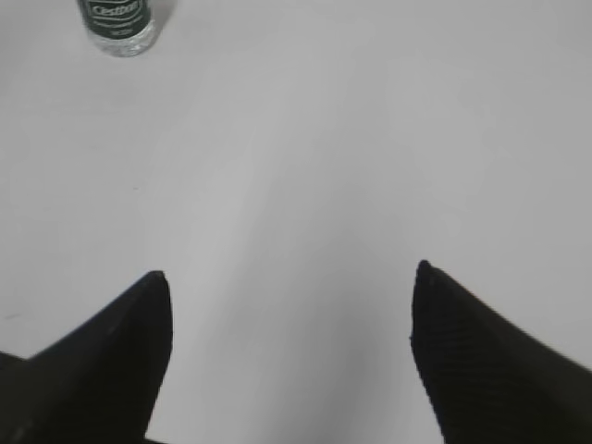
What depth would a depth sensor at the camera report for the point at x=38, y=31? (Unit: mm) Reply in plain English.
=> The camera is 406 mm from the point at x=38, y=31.
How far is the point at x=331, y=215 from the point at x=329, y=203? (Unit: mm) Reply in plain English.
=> I'd say 11 mm.
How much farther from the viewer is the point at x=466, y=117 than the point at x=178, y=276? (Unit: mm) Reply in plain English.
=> The point at x=466, y=117 is farther by 114 mm.
